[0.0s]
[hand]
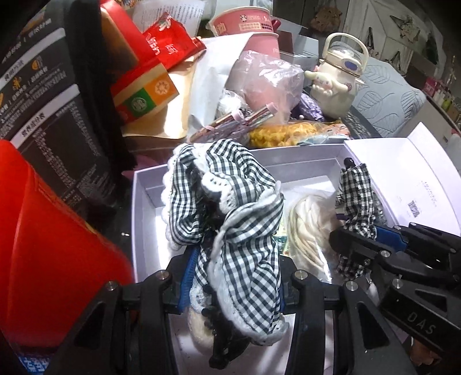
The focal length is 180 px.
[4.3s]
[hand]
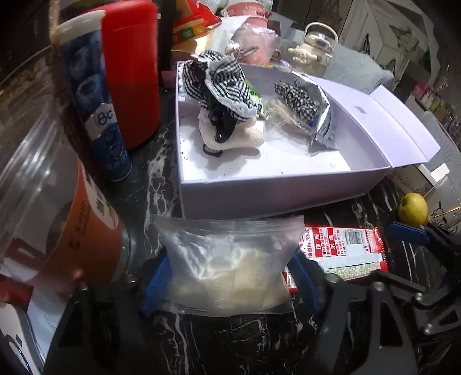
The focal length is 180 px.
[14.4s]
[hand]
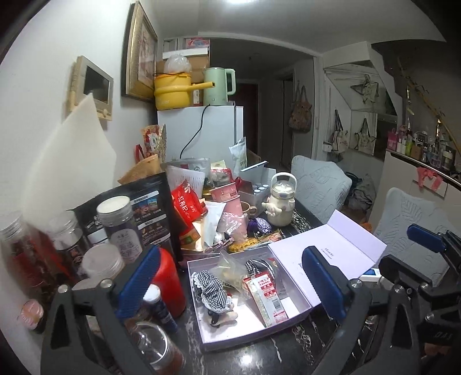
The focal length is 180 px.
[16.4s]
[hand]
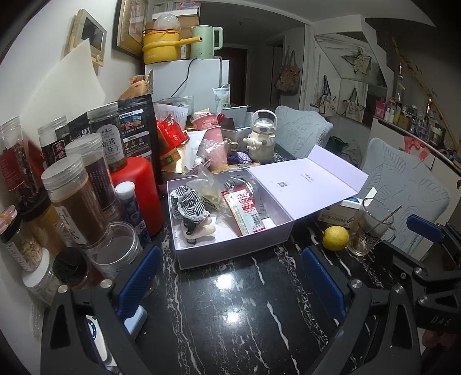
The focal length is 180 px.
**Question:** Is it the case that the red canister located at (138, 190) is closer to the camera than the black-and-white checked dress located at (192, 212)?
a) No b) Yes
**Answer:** b

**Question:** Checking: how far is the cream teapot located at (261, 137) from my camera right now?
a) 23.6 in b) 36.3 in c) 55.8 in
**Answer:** a

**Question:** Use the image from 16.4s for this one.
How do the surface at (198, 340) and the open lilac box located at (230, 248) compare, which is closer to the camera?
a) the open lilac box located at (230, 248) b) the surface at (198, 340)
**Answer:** b

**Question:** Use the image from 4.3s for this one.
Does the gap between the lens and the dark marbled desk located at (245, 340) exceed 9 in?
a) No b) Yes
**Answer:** a

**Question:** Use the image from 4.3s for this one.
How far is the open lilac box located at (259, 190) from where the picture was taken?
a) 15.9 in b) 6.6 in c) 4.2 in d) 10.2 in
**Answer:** c

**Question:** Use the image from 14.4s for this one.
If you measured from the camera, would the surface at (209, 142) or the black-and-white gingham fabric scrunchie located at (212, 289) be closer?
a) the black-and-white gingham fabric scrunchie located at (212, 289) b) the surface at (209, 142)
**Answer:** a

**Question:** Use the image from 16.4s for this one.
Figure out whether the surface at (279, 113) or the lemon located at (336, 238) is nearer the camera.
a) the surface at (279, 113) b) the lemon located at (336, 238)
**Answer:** b

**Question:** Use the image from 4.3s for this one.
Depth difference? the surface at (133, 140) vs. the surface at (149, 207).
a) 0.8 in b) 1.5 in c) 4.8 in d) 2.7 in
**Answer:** a

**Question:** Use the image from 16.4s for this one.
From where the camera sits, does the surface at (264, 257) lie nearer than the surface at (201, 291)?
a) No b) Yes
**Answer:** a

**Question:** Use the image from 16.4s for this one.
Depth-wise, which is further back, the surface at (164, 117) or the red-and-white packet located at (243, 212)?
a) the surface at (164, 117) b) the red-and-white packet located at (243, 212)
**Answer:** a

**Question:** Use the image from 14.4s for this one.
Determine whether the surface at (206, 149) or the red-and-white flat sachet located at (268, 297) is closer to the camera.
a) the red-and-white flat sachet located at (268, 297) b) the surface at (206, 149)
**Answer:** a

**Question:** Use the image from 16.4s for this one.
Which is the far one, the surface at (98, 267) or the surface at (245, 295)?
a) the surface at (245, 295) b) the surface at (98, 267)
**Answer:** a

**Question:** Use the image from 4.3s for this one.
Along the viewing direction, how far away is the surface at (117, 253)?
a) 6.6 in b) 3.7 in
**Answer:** b

